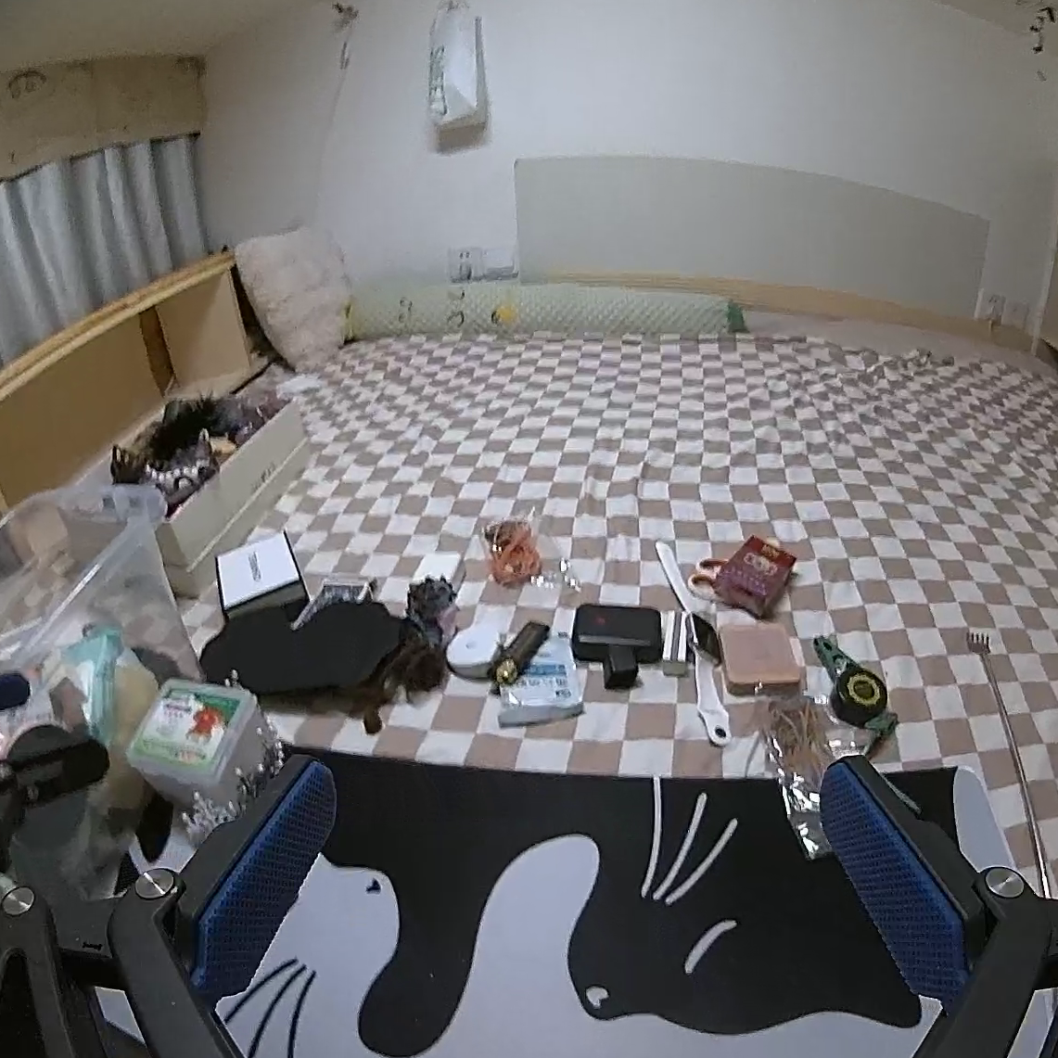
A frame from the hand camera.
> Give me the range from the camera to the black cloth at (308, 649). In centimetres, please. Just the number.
45.0
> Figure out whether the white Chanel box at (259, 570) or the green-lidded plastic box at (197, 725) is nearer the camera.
green-lidded plastic box
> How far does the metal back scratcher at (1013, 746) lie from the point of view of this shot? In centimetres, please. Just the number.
35.8
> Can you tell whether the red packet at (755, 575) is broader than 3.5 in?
nope
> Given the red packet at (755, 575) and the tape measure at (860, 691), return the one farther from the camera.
red packet
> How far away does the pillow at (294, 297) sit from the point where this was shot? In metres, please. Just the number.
0.949
